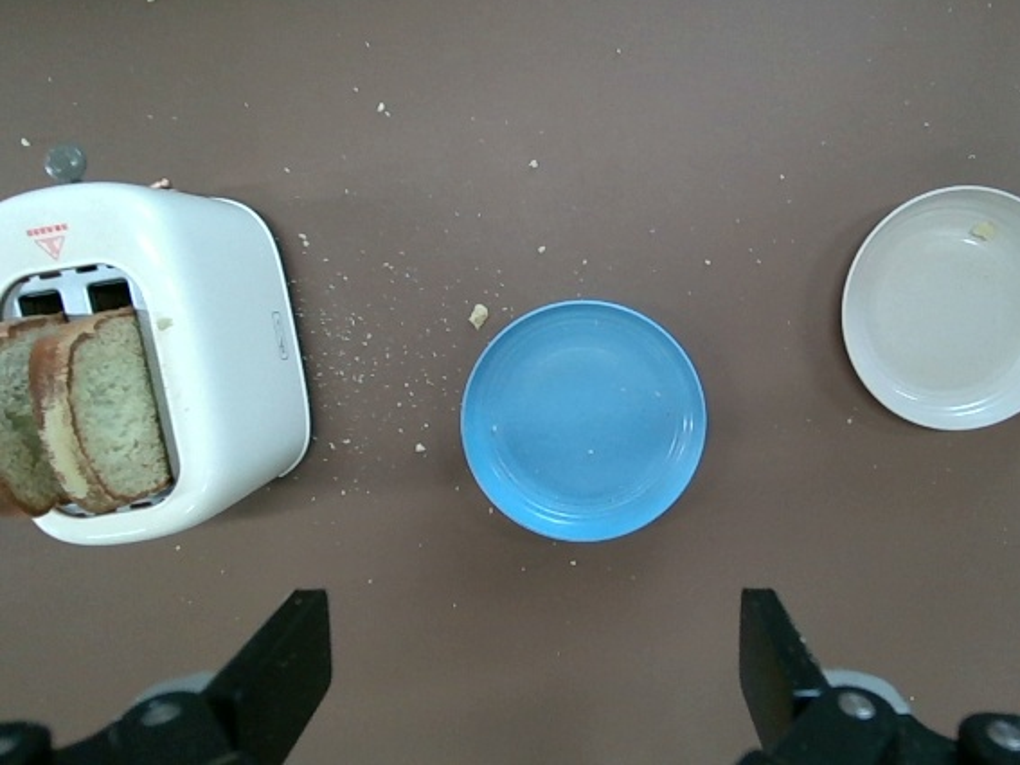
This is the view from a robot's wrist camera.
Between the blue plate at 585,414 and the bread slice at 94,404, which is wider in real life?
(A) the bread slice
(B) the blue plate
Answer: (B) the blue plate
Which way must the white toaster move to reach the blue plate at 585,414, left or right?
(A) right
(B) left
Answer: (A) right
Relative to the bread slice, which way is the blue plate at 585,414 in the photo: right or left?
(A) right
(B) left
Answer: (A) right
